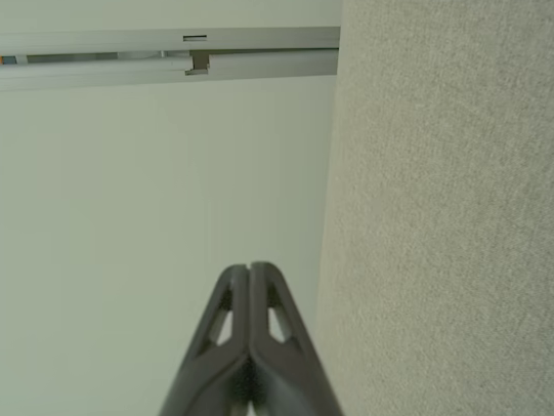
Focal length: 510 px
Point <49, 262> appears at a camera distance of 89 cm.
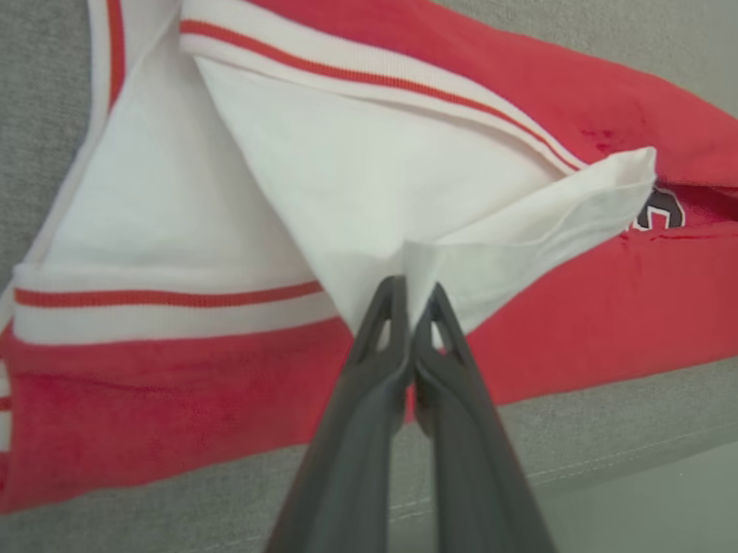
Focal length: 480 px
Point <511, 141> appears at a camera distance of 18 cm.
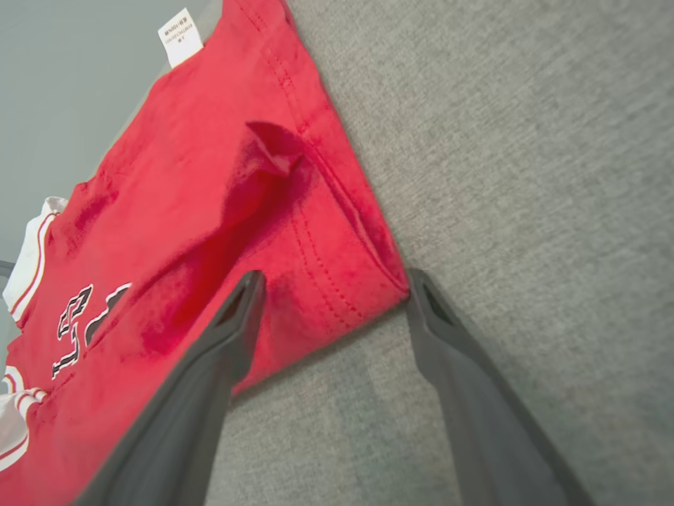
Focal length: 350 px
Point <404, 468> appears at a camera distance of 9 cm.
